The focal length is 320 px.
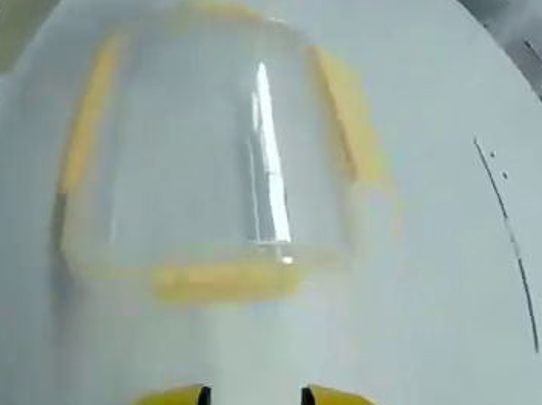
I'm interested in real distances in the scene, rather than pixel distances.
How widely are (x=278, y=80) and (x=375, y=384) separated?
27.9 cm

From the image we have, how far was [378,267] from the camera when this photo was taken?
9.24 inches

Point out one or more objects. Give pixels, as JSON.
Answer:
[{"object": "clear storage box", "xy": [204, 166]}]

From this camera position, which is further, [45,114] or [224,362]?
[45,114]

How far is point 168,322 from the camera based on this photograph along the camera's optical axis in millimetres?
173

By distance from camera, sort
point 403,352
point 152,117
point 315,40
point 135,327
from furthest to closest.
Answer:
point 315,40
point 152,117
point 403,352
point 135,327

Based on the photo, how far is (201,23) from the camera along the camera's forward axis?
330 millimetres

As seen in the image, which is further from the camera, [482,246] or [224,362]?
[482,246]

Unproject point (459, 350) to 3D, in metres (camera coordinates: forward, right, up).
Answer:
(0.221, 0.164, -0.119)

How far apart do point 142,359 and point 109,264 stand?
0.203 feet

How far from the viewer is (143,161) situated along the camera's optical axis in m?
0.22

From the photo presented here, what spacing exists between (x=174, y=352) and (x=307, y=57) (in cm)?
32.6

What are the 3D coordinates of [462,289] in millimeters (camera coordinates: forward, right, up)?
(252, 177, -73)

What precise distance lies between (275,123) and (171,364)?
20.6 centimetres

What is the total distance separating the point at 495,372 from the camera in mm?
221

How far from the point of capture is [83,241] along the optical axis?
181 millimetres

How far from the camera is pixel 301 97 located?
0.997 ft

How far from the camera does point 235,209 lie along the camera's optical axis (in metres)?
0.22
